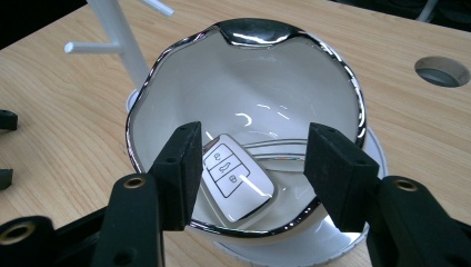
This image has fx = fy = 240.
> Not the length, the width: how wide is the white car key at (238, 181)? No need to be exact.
It's about 3 centimeters across.
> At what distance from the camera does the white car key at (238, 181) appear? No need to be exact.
It's 15 centimeters away.
